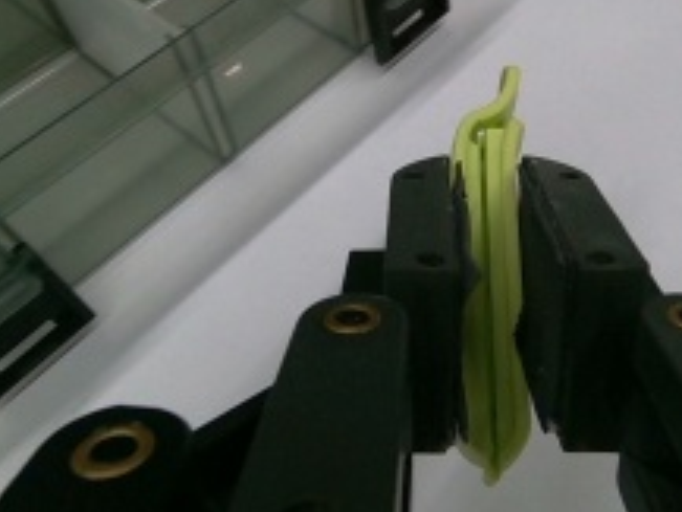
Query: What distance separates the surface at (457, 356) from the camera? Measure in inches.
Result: Estimated at 3.2 in.
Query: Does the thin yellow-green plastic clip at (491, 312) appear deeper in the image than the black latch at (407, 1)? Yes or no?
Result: no
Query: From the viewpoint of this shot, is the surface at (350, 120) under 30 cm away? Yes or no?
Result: yes
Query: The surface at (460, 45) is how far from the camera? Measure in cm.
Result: Somewhere near 18.3 cm.
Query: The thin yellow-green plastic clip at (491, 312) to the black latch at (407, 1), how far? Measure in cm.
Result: The distance is about 10.9 cm.
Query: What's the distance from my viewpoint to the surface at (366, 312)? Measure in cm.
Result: Maybe 7.3 cm.
